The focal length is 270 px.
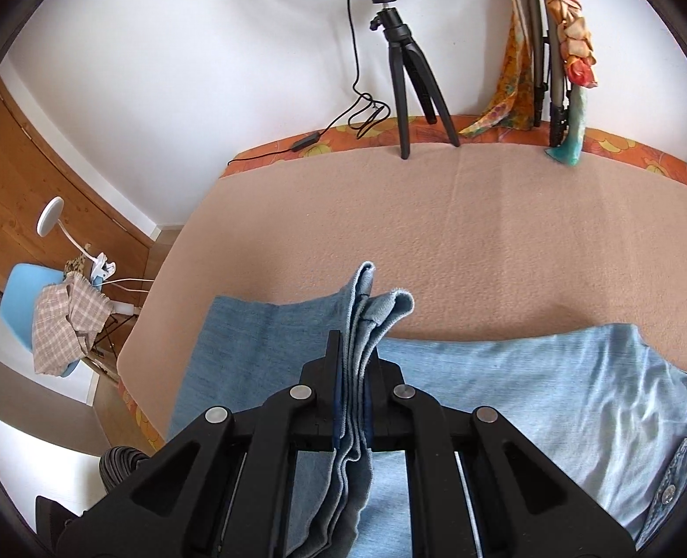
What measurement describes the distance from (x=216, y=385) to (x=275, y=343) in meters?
0.094

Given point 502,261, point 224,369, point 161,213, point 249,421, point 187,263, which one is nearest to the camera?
point 249,421

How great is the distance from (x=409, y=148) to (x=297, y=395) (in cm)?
34.9

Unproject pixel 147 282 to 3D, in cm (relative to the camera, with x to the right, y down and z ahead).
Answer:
(-112.6, 3.0, 124.7)

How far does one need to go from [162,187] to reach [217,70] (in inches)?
28.25

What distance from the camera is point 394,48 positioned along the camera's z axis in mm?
226

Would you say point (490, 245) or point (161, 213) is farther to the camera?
point (161, 213)

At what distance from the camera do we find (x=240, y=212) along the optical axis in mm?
446

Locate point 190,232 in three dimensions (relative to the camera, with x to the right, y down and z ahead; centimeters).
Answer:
(-32.8, -9.7, 50.4)

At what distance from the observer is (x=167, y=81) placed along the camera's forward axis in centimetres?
40.1

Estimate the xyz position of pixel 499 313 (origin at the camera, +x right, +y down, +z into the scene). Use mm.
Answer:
(134, 31, 204)

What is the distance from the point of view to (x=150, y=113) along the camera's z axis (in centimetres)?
50.9

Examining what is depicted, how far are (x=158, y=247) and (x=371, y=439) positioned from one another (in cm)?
170.9

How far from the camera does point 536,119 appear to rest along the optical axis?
10.39 inches

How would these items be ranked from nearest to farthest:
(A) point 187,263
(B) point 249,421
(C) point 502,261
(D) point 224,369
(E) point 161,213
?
(B) point 249,421
(C) point 502,261
(D) point 224,369
(A) point 187,263
(E) point 161,213

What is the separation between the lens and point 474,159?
0.966ft

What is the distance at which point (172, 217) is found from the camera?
113.0cm

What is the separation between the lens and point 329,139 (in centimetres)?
44.4

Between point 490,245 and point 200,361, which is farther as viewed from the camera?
point 200,361

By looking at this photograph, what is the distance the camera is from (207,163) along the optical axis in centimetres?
66.8

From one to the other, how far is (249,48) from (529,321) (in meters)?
0.574

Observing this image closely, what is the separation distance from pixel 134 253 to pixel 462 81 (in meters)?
1.769
